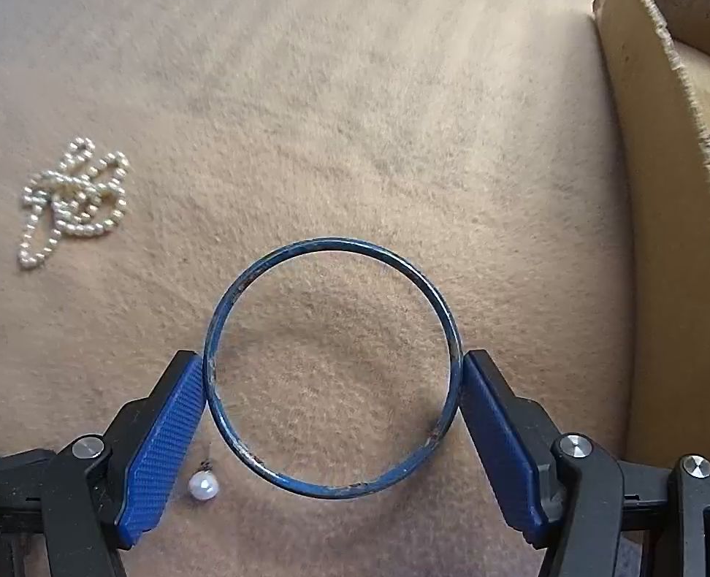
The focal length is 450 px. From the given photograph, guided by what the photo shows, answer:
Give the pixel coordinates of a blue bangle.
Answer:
[333,246]

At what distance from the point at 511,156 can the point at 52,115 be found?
0.210 metres

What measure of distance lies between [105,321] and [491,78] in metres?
0.182

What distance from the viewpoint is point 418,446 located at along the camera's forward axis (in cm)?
12.8

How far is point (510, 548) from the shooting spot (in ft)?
0.383

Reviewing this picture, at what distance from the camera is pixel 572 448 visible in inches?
3.09

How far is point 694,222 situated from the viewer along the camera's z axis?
9.5 cm

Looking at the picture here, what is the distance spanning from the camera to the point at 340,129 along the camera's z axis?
163 mm

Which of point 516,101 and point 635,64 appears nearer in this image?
point 635,64

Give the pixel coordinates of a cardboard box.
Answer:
[669,163]

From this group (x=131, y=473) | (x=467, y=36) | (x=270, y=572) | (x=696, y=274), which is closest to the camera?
(x=131, y=473)

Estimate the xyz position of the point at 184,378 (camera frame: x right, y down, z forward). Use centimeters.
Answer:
(-4.1, 2.3, 10.4)

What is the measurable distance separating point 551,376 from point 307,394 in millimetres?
77

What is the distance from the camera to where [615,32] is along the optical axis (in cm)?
15.3

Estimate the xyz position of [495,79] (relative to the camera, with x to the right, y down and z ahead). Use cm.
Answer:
(6.2, -8.9, 17.2)

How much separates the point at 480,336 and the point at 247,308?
0.243ft

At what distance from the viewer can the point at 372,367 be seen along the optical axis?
13.5cm

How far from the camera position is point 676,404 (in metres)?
0.097

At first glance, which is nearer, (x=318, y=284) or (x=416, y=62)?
(x=318, y=284)
